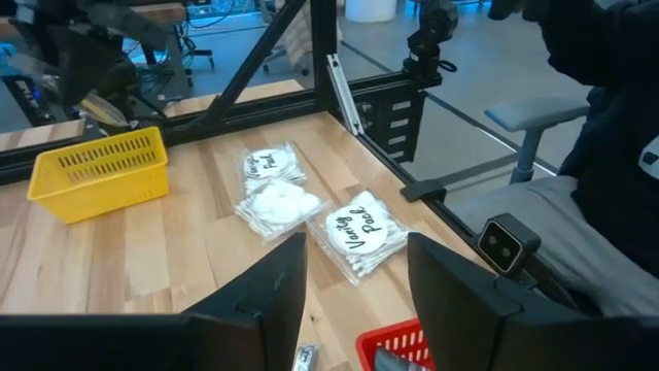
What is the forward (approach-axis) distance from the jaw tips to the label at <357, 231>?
About 0.237 metres
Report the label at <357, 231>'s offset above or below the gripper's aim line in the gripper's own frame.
Down 0.116 metres
